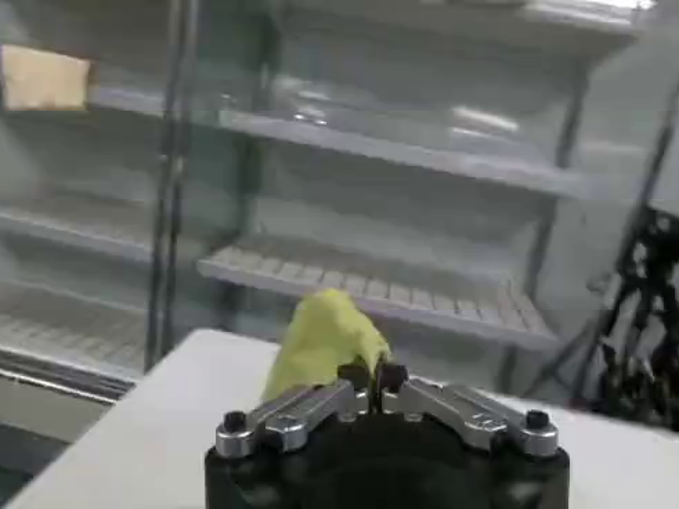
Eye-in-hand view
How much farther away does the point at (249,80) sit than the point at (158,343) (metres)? 0.23 metres
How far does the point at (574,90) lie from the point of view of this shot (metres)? 1.34 metres
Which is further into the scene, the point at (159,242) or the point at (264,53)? the point at (264,53)
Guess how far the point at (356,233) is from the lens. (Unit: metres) 1.46 metres
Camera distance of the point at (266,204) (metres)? 1.47 metres
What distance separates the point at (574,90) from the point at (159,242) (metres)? 1.23 metres
